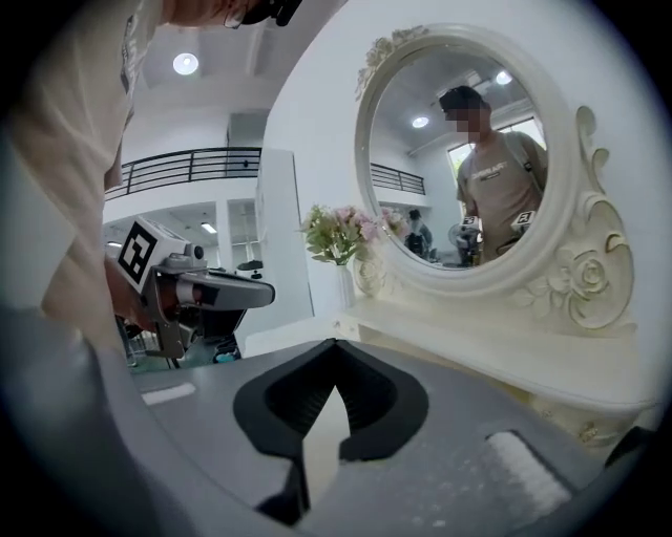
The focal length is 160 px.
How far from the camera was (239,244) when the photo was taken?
12.229 feet

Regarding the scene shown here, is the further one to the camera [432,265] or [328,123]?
[328,123]

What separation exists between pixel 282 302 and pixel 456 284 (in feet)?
3.441

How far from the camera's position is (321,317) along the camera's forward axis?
0.647m

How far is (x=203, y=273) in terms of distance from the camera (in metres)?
0.167

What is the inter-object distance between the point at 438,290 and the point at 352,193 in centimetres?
41.8

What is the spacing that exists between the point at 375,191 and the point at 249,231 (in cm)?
408.3

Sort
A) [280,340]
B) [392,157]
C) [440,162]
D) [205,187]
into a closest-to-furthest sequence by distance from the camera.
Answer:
[440,162] < [392,157] < [280,340] < [205,187]

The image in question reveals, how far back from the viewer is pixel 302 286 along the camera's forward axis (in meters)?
1.156

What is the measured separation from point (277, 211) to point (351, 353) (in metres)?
1.155

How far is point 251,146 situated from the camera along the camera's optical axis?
3002 mm

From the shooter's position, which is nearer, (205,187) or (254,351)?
(254,351)

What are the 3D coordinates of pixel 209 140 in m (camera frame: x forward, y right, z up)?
(2.331, -2.692, 2.611)

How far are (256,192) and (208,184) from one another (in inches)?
74.86

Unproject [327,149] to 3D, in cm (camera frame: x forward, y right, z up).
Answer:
(64.9, -4.1, 52.6)

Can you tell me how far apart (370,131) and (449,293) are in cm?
51.1

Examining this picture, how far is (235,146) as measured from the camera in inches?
111.13

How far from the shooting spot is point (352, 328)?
41.7 centimetres

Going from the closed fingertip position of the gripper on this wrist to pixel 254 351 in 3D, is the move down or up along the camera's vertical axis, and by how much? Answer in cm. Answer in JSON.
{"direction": "down", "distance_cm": 22.5}

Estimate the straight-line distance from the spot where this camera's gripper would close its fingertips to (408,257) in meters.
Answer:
0.333

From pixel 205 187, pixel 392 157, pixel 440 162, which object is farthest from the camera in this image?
pixel 205 187

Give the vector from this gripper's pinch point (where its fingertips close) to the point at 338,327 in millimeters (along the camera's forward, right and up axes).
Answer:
(361, 15, -148)

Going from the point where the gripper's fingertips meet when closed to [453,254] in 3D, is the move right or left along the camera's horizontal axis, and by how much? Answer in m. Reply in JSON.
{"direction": "right", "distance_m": 0.248}

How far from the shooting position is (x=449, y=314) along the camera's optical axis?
11.00 inches

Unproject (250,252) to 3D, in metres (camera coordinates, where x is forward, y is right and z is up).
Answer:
(3.858, -2.231, 0.265)

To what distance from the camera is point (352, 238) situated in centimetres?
43.2

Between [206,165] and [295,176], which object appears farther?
[206,165]
